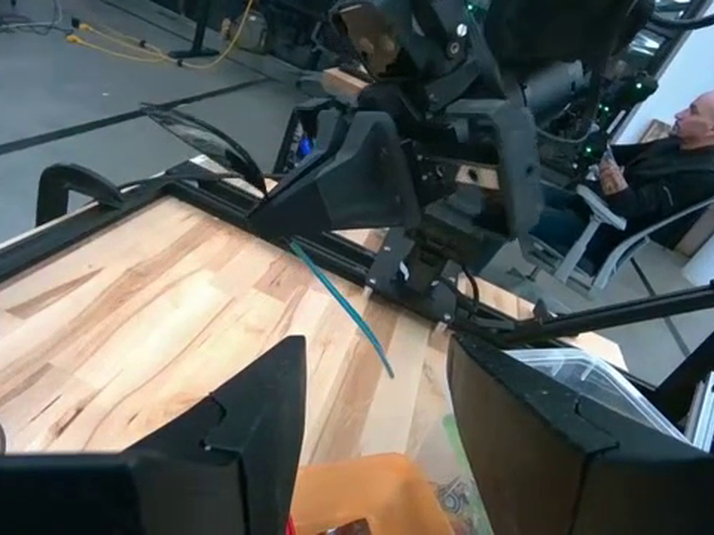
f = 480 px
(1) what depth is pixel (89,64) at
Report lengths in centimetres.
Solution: 335.2 cm.
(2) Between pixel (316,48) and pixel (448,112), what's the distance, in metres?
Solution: 4.831 m.
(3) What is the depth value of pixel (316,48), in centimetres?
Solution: 456.7 cm.
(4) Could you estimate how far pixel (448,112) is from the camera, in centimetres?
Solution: 20.0 cm.
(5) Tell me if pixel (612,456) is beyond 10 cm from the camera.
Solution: No.
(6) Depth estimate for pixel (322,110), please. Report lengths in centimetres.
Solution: 27.4 cm.
